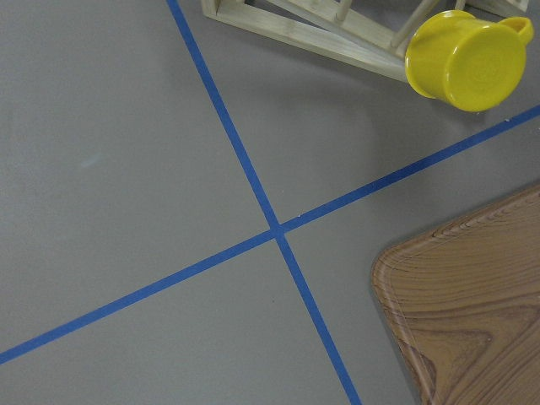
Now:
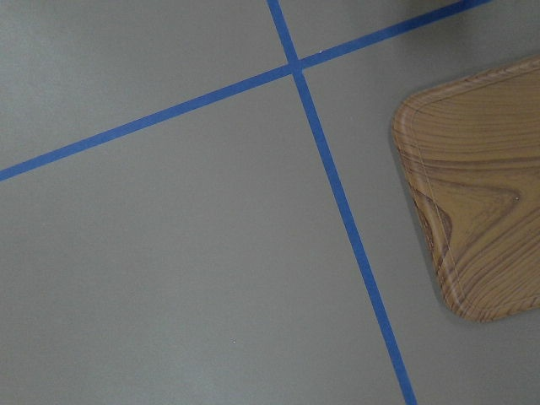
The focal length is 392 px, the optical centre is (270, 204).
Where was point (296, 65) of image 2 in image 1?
[278, 230]
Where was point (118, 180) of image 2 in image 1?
[113, 357]
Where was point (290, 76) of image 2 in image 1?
[273, 240]
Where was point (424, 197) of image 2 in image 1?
[409, 347]
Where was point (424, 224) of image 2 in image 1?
[411, 370]
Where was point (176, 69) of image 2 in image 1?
[163, 243]
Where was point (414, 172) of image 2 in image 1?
[397, 324]
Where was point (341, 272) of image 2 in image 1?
out of view
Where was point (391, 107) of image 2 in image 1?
[368, 262]
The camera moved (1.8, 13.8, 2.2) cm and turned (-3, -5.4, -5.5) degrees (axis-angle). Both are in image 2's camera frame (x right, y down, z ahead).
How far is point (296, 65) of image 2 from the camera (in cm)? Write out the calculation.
In image 1: (278, 230)
Lens distortion: small
With the camera's turn undone = (278, 230) rotated by (3, 5.4, 5.5) degrees = (313, 212)
Parallax in y = 212 - 65 = 147 px
Pixels from centre = 212 - 204 = 8 px
Depth = (focal length * move down - pixels from centre * move ahead) / parallax = (392 * 13.8 - 8 * 2.2) / 147 = (5409.6 - 17.6) / 147 = 5392 / 147 = 36.7 cm
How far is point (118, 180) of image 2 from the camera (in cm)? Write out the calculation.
In image 1: (113, 357)
Lens distortion: small
With the camera's turn undone = (113, 357) rotated by (3, 5.4, 5.5) degrees = (145, 316)
Parallax in y = 316 - 180 = 136 px
Pixels from centre = 316 - 204 = 112 px
Depth = (focal length * move down - pixels from centre * move ahead) / parallax = (392 * 13.8 - 112 * 2.2) / 136 = (5409.6 - 246.4) / 136 = 5163.2 / 136 = 38.0 cm
